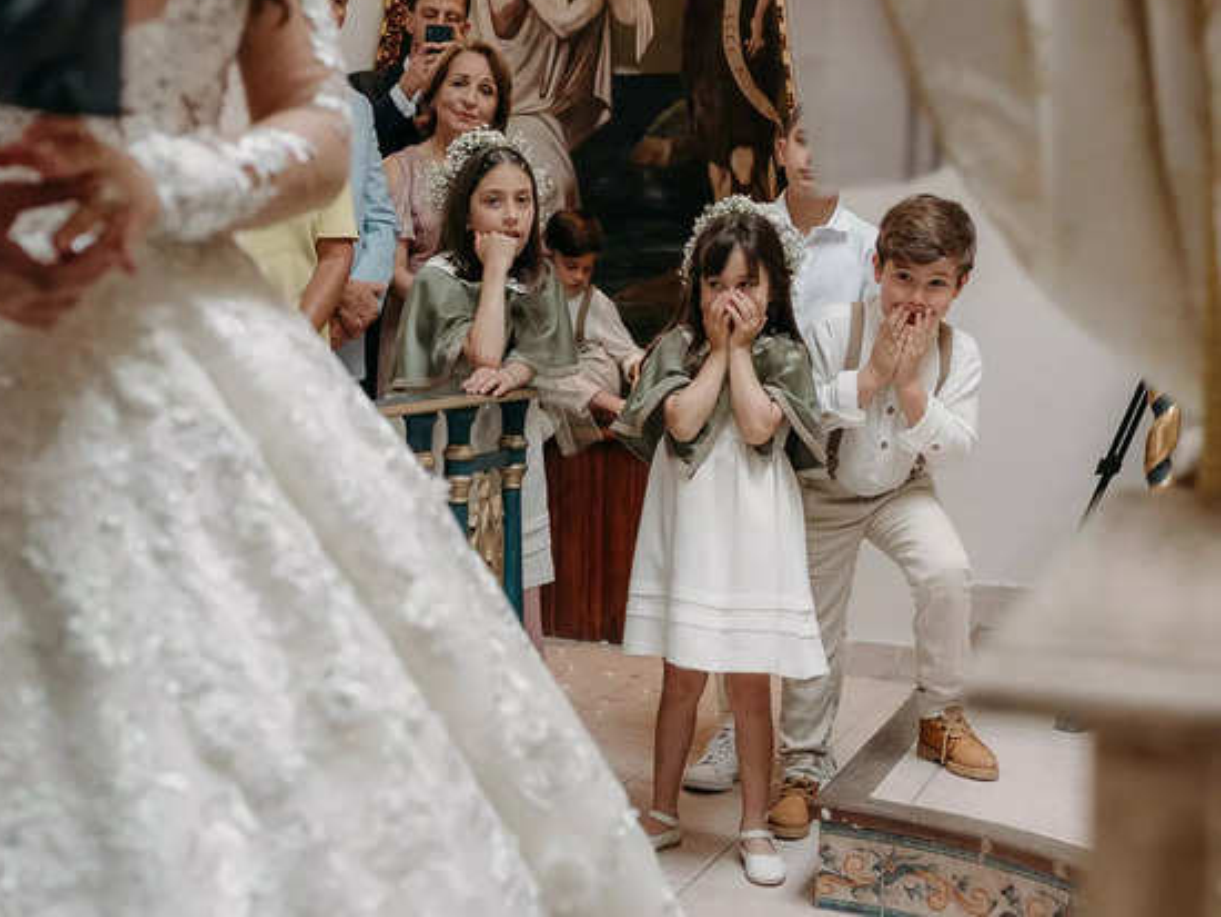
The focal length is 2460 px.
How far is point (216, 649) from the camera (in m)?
2.396
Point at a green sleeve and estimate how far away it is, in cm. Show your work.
Pixel: (653, 402)
Opposite edges: (669, 331), (689, 471)
Size in the image = sqrt((689 - 669)^2 + (471 - 331)^2) = 141 px
Physical size ≈ 24.8 cm
Distance = focal length * physical size / size in the image = 2460 * 24.8 / 141 = 432.7 cm
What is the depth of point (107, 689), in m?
2.373
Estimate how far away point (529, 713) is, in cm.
250.8
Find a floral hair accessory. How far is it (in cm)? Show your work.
Pixel: (738, 212)
Opposite edges: (693, 227), (804, 238)
Size in the image = sqrt((804 - 693)^2 + (238 - 227)^2) = 112 px
Physical size ≈ 19.8 cm
Distance = focal length * physical size / size in the image = 2460 * 19.8 / 112 = 434.9 cm
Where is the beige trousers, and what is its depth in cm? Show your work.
Pixel: (833, 585)
Opposite edges: (822, 782), (920, 476)
Size in the image = sqrt((920 - 822)^2 + (782 - 476)^2) = 321 px
Physical size ≈ 58.9 cm
Distance = focal length * physical size / size in the image = 2460 * 58.9 / 321 = 451.4 cm
